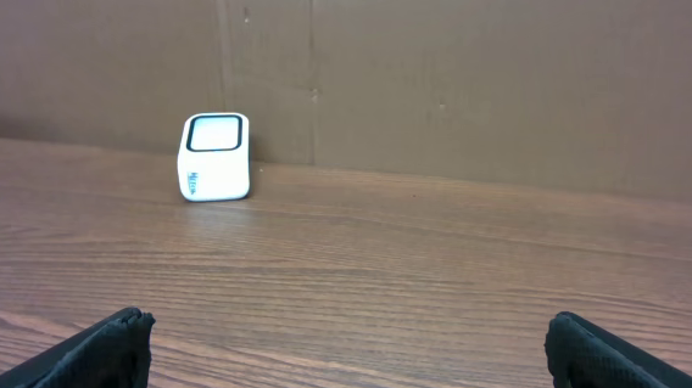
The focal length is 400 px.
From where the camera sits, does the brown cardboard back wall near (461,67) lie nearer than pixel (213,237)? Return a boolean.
False

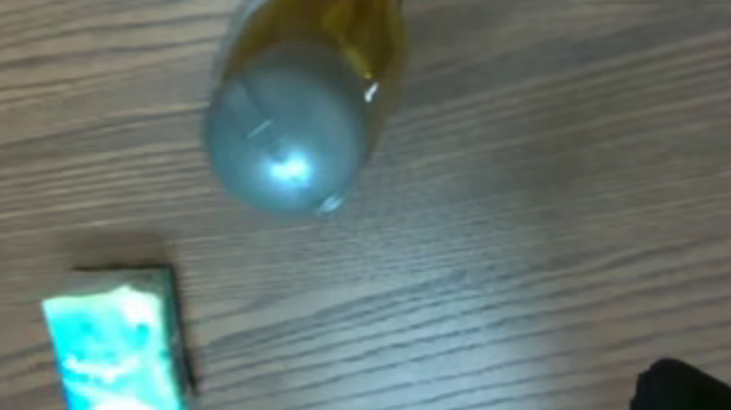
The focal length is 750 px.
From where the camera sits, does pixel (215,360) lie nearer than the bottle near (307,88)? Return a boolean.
False

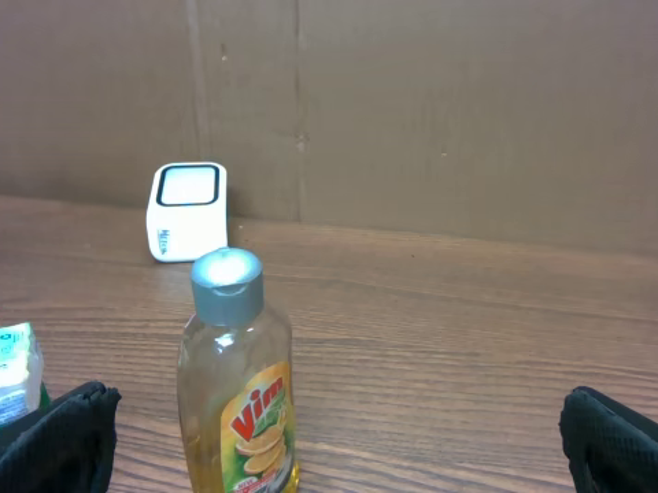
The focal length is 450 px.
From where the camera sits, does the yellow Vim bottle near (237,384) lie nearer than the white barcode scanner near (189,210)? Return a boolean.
True

